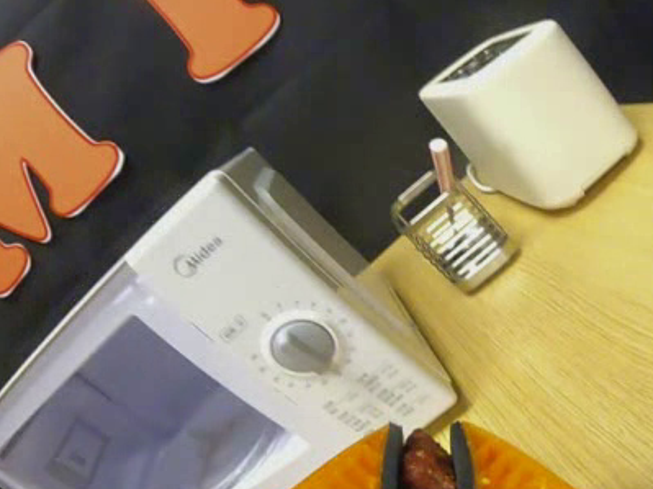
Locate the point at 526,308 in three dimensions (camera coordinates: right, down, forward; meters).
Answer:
(0.152, 0.059, 0.382)

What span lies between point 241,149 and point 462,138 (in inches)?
13.00

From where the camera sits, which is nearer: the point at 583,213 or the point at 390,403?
the point at 390,403

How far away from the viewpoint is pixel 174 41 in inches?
26.59

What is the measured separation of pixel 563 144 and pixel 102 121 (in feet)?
2.013

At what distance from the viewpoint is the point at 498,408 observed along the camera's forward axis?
31.8 cm

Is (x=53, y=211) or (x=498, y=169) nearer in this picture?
(x=498, y=169)

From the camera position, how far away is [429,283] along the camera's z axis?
54.4 cm

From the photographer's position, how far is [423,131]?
0.733 m

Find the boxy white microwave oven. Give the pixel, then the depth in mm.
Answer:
(220, 363), 333 mm

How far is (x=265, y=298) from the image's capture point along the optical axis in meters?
0.303

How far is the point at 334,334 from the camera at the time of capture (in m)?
0.313

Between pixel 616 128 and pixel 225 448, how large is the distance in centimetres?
49.1

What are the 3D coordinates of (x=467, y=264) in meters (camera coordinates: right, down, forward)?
(0.126, 0.021, 0.460)

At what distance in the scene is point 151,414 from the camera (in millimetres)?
551

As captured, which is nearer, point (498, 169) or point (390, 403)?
point (390, 403)

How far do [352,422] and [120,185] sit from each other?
54.4cm

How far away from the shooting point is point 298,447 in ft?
1.247
